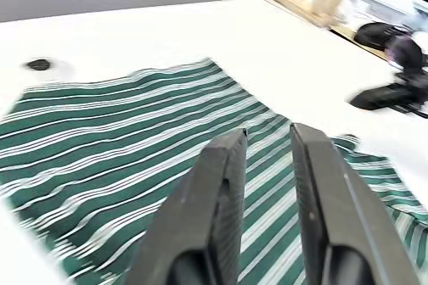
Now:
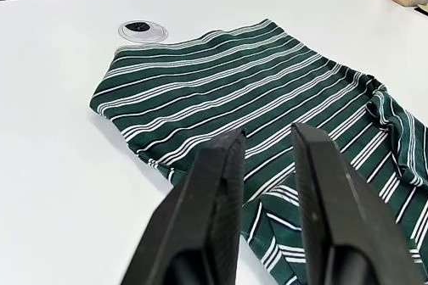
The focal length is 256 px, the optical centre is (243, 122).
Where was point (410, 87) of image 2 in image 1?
[322, 109]
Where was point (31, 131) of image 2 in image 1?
out of view
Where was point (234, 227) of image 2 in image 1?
on the gripper
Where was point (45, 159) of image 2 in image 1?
out of view
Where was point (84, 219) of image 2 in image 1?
out of view
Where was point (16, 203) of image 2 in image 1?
out of view
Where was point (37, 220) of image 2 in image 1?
out of view
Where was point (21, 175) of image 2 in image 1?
out of view
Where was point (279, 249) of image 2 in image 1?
hidden
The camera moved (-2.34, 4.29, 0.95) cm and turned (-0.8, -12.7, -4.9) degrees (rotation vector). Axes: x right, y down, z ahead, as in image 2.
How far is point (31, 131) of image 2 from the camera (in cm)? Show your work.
Same point in image 1: out of view, so can't triangulate
Depth ≈ 22.9 cm
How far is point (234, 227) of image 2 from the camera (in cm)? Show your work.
Same point in image 1: it moves with the camera, so can't triangulate
Depth ≈ 7.2 cm
